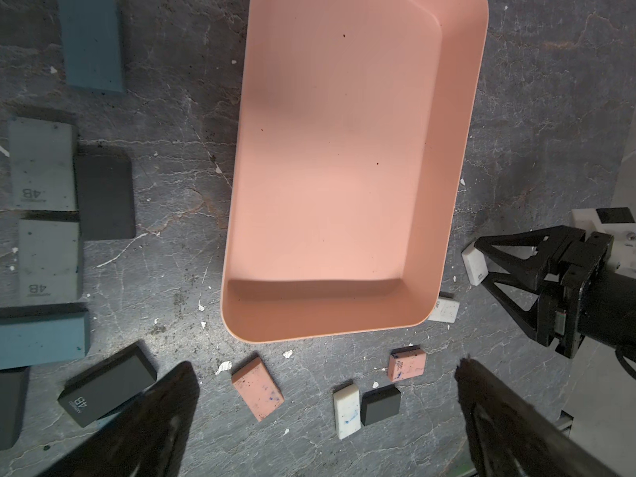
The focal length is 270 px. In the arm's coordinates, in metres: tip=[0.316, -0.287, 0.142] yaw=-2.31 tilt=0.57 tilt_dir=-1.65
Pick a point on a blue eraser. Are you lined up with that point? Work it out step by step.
Blue eraser: at (28, 340)
Spot straight below the gripper: (255, 278)
Gap right in the image ≈ -0.125 m
Gap up in the image ≈ -0.015 m
Image right, in the arm's axes = (cos(yaw), sin(yaw)) = (cos(-2.31), sin(-2.31)) = (-0.674, -0.739)
Image up, in the arm's axes = (-sin(yaw), cos(yaw)) = (0.739, -0.674)
Move = gap right * image right + gap up * image up = -0.125 * (-0.674, -0.739) + (-0.015) * (0.739, -0.674) = (0.073, 0.102) m
Target = tip + move = (0.316, -0.287) + (0.073, 0.102) = (0.389, -0.185) m
Distance to move = sqrt(0.073^2 + 0.102^2) = 0.125 m
Lined up (within 0.02 m)? 0.125 >= 0.02, so no
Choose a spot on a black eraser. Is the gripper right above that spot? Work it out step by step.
Black eraser: at (121, 376)
Spot straight below the gripper: (255, 278)
Gap right in the image ≈ -0.086 m
Gap up in the image ≈ -0.048 m
Image right, in the arm's axes = (cos(yaw), sin(yaw)) = (cos(-2.31), sin(-2.31)) = (-0.674, -0.739)
Image up, in the arm's axes = (-sin(yaw), cos(yaw)) = (0.739, -0.674)
Move = gap right * image right + gap up * image up = -0.086 * (-0.674, -0.739) + (-0.048) * (0.739, -0.674) = (0.022, 0.096) m
Target = tip + move = (0.316, -0.287) + (0.022, 0.096) = (0.338, -0.191) m
Distance to move = sqrt(0.022^2 + 0.096^2) = 0.098 m
Lined up (within 0.02 m)? 0.098 >= 0.02, so no
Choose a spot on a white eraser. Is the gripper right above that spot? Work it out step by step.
White eraser: at (346, 396)
Spot straight below the gripper: (255, 278)
Gap right in the image ≈ 0.081 m
Gap up in the image ≈ -0.120 m
Image right, in the arm's axes = (cos(yaw), sin(yaw)) = (cos(-2.31), sin(-2.31)) = (-0.674, -0.739)
Image up, in the arm's axes = (-sin(yaw), cos(yaw)) = (0.739, -0.674)
Move = gap right * image right + gap up * image up = 0.081 * (-0.674, -0.739) + (-0.120) * (0.739, -0.674) = (-0.143, 0.021) m
Target = tip + move = (0.316, -0.287) + (-0.143, 0.021) = (0.173, -0.266) m
Distance to move = sqrt((-0.143)^2 + 0.021^2) = 0.145 m
Lined up (within 0.02 m)? 0.145 >= 0.02, so no
